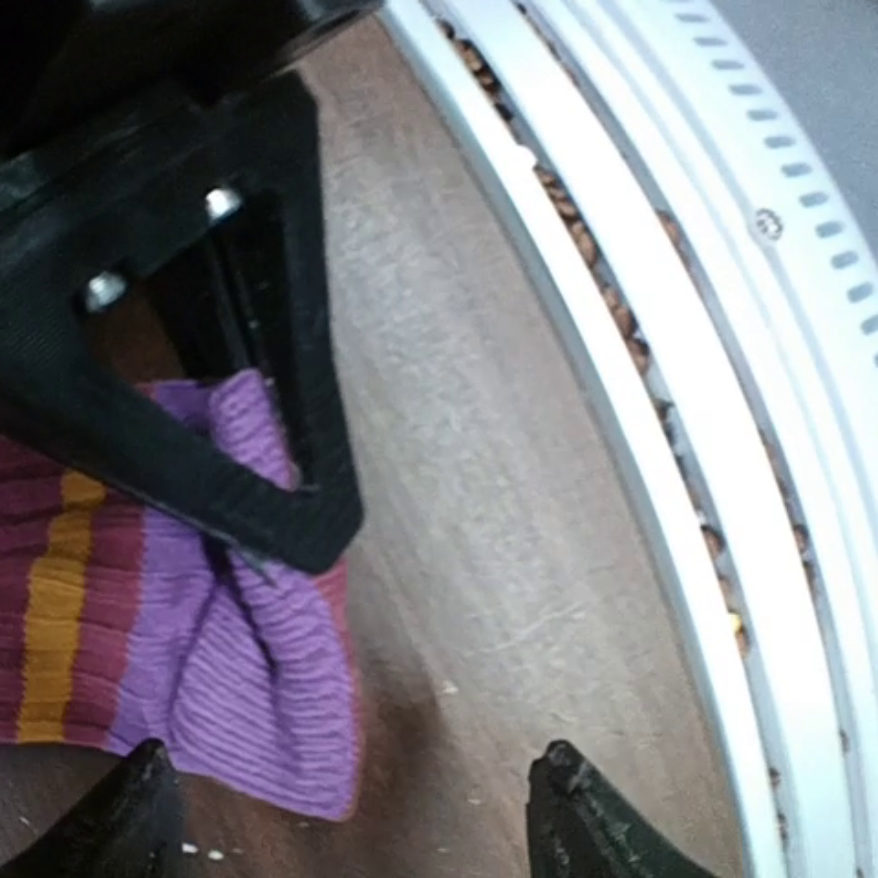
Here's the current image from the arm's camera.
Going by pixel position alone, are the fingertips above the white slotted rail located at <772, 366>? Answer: no
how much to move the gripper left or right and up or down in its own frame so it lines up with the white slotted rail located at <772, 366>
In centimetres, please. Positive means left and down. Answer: -11.4, -5.2
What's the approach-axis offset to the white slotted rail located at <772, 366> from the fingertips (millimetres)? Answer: 76
